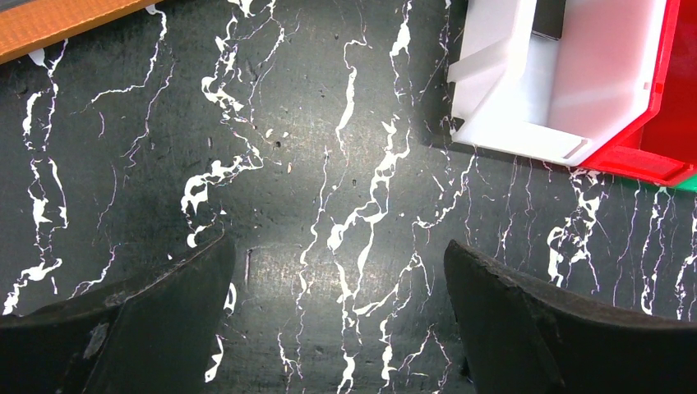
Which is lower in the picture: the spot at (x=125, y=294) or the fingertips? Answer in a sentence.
In the picture, the spot at (x=125, y=294) appears lower than the fingertips.

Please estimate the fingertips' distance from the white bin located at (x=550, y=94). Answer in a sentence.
The separation between the fingertips and the white bin located at (x=550, y=94) measures 28.0 cm.

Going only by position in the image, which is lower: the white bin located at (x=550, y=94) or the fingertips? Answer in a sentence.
The fingertips are lower in the image.

